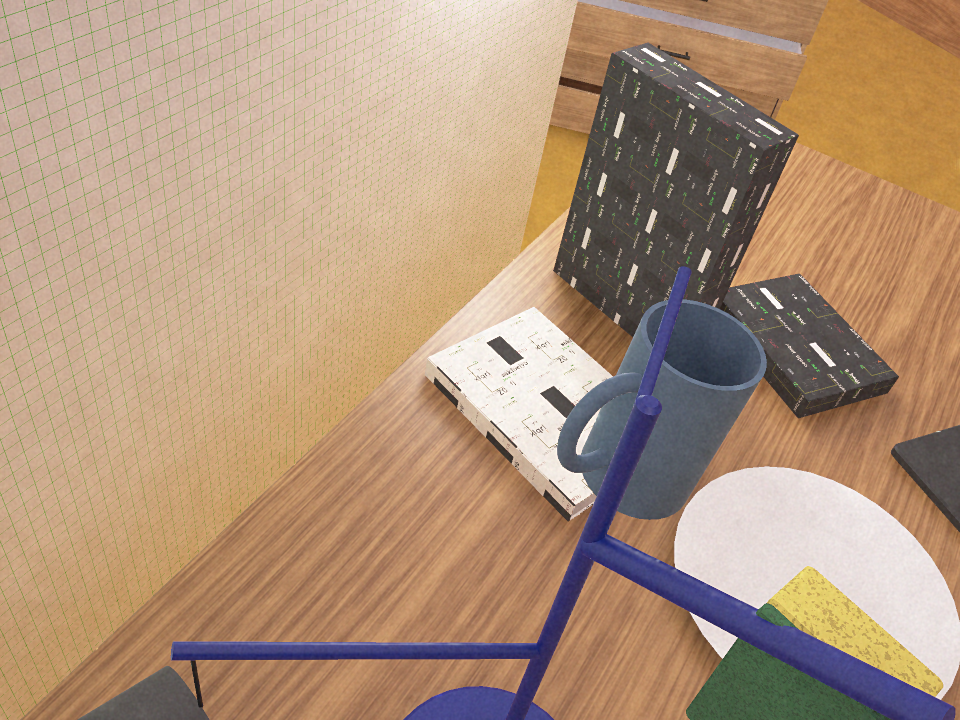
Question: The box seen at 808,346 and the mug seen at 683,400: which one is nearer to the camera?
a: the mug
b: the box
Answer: a

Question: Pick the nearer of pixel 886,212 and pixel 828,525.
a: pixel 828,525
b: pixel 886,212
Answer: a

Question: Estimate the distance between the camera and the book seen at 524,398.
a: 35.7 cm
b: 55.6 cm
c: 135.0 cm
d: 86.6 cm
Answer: d

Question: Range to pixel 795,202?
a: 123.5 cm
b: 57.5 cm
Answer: a

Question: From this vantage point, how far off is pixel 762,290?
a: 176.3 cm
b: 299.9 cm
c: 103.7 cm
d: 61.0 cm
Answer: c

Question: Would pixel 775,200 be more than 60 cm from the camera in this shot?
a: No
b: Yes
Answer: b

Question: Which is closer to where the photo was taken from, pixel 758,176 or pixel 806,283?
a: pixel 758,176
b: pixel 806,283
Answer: a

